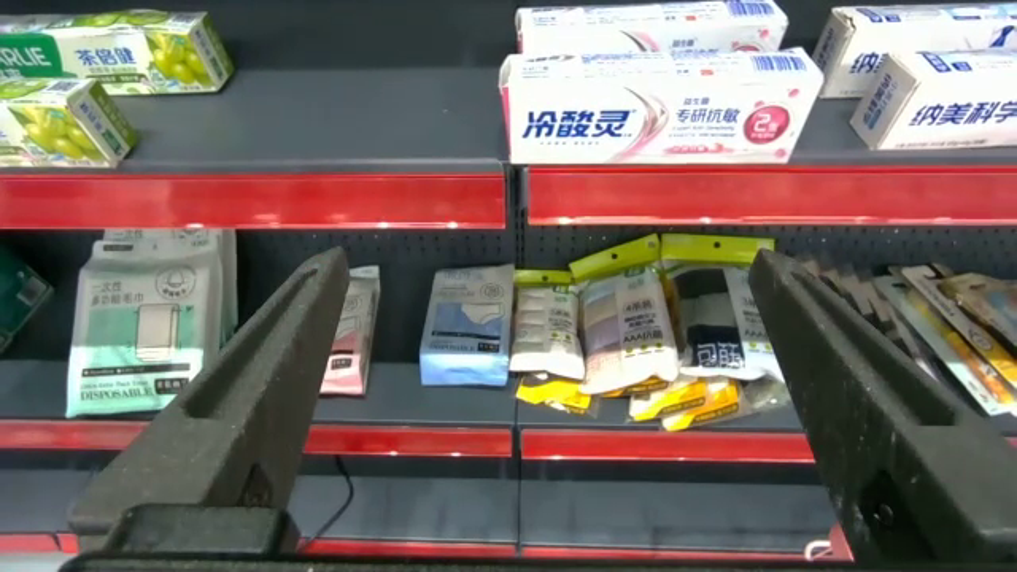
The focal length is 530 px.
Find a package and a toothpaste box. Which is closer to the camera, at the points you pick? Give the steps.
Package: pixel (464, 343), depth ≈ 71.1 cm
Toothpaste box: pixel (601, 108), depth ≈ 31.9 cm
Compare the depths: 31.9 < 71.1
Closer to the camera: toothpaste box
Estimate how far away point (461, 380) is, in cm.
71.1
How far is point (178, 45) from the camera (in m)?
0.406
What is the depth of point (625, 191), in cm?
35.3
